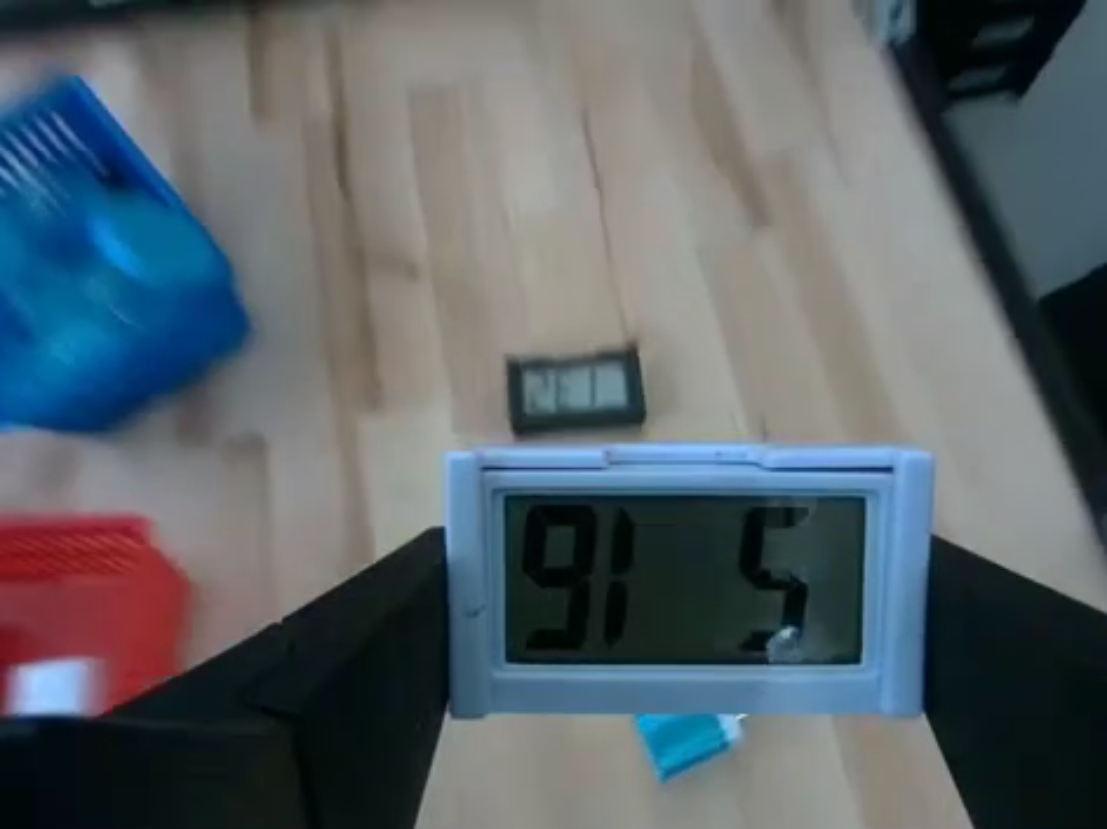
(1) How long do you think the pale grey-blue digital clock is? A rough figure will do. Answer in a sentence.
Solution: From one end to the other, the pale grey-blue digital clock is roughly 0.06 m.
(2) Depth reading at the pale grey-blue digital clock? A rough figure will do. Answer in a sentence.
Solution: In this image, the depth of the pale grey-blue digital clock is roughly 0.09 m.
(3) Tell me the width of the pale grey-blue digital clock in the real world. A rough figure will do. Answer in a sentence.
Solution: Width-wise, the pale grey-blue digital clock comes in at 0.03 m.
